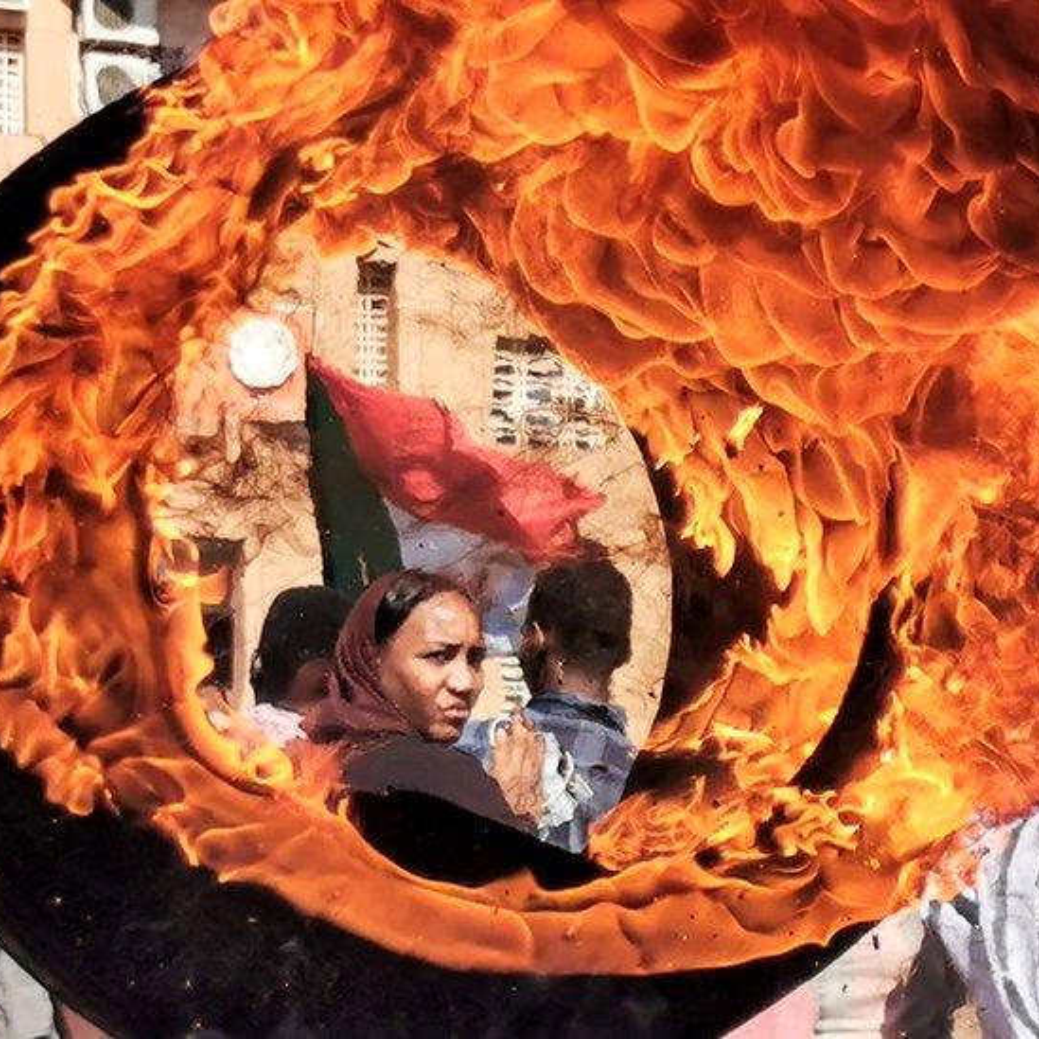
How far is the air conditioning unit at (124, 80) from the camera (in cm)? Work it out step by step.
Edge pixels: (83, 102), (158, 63)
Actual size ≈ 28.0 cm
Size in the image = √((158 − 83)² + (102 − 63)²) = 85 px
Focal length ≈ 3430 px
Distance = focal length × actual size ÷ size in the image = 3430 × 28.0 ÷ 85 = 1129.9 cm
